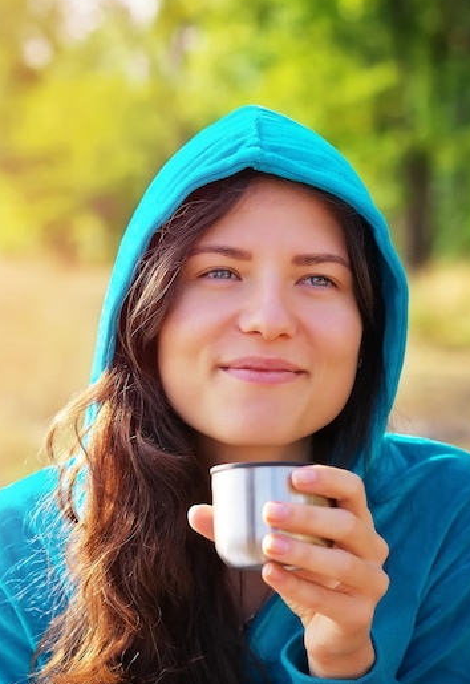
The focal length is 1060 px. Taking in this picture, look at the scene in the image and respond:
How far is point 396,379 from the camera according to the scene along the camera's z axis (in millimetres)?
2452

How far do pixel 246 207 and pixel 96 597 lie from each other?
85cm

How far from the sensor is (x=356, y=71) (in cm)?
1524

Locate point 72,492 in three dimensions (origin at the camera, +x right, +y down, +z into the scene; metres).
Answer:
(-0.36, 0.33, 2.34)

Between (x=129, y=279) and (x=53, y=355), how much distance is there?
964 centimetres

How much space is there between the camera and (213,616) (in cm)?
228

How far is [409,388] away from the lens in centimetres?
1060

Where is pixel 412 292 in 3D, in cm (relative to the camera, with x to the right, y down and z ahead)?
(244, -68, 1462)

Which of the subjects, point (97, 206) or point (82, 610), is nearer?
point (82, 610)

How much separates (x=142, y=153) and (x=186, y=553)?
14444 millimetres

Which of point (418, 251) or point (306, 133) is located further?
point (418, 251)

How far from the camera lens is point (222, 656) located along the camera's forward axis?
2.24 meters

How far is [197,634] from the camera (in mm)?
2261

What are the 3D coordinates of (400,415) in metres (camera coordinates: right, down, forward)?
(0.46, 0.20, 2.94)

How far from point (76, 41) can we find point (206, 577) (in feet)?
49.9

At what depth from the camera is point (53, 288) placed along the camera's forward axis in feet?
47.1

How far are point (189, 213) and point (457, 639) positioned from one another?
1.07 metres

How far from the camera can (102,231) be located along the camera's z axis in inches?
644

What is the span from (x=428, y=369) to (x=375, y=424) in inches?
387

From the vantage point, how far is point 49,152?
625 inches
